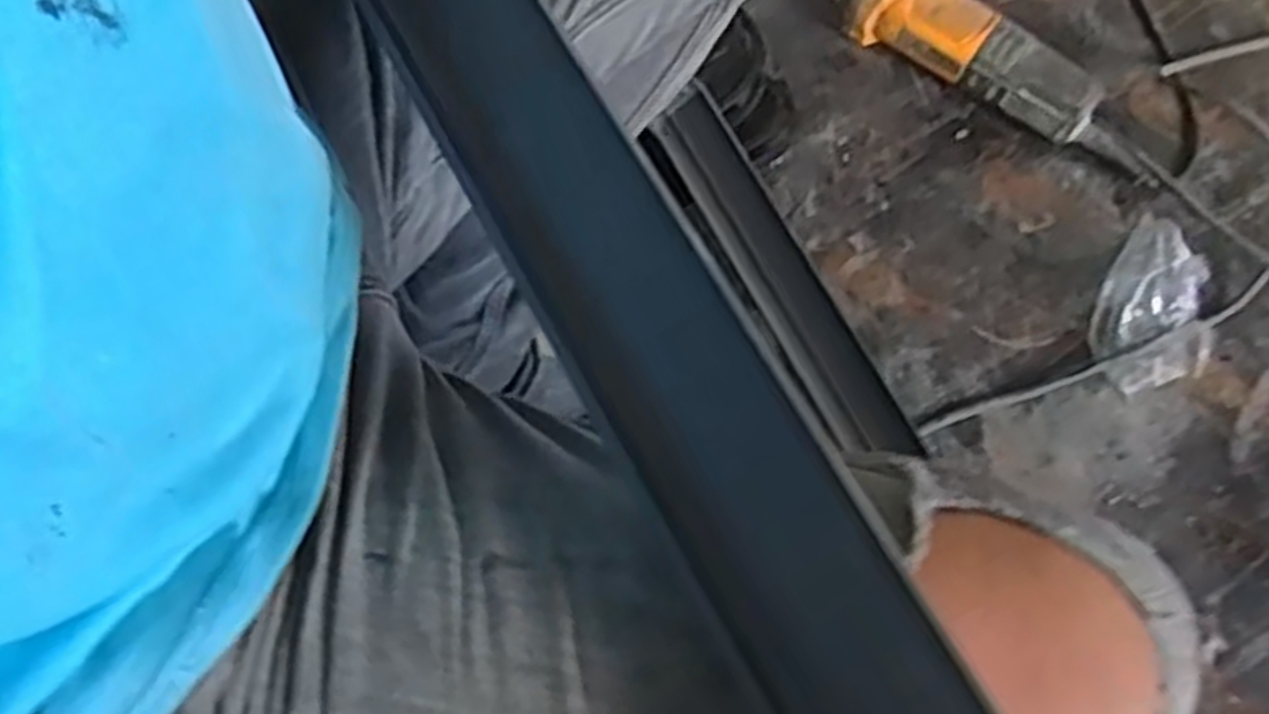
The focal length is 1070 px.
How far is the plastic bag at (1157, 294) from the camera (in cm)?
82.0
